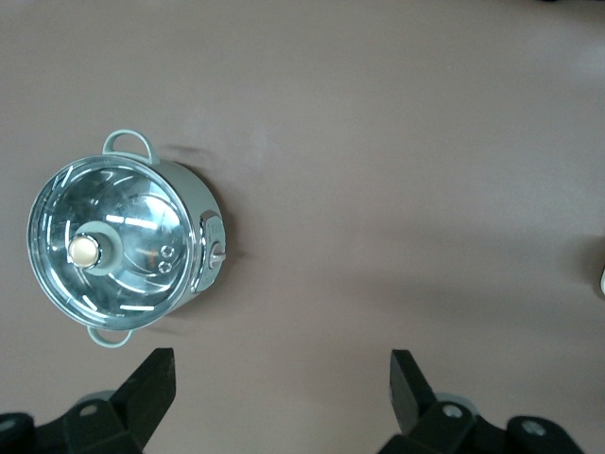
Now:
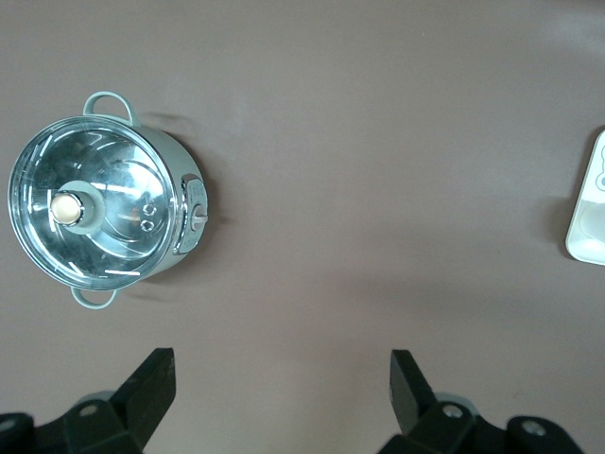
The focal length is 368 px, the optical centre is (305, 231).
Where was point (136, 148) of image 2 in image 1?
[153, 184]
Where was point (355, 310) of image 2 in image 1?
[376, 349]
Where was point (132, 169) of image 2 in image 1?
[150, 202]
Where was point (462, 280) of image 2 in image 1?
[489, 320]
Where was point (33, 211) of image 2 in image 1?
[52, 251]
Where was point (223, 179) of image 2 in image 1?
[241, 212]
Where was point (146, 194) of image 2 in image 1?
[164, 227]
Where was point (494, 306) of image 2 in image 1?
[523, 348]
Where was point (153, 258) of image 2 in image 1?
[170, 298]
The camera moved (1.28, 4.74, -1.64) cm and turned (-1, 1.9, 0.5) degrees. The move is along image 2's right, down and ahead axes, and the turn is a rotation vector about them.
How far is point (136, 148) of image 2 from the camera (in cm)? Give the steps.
Match in image 1: (153, 184)
Lens distortion: small
Corrected for the turn = (153, 184) rotated by (1, -1.9, -0.5) degrees = (138, 178)
Parallax in y = 178 - 148 = 30 px
Pixels from centre = 178 - 231 = -53 px
Depth = (focal length * move down - pixels from centre * move ahead) / parallax = (368 * 4.74 - (-53) * (-1.64)) / 30 = (1744.32 - 86.92) / 30 = 1657.4 / 30 = 55.2 cm
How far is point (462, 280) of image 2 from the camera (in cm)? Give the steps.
Match in image 1: (489, 320)
Lens distortion: small
Corrected for the turn = (489, 320) rotated by (1, -1.9, -0.5) degrees = (474, 310)
Parallax in y = 310 - 280 = 30 px
Pixels from centre = 310 - 231 = 79 px
Depth = (focal length * move down - pixels from centre * move ahead) / parallax = (368 * 4.74 - 79 * (-1.64)) / 30 = (1744.32 - (-129.56)) / 30 = 1873.88 / 30 = 62.5 cm
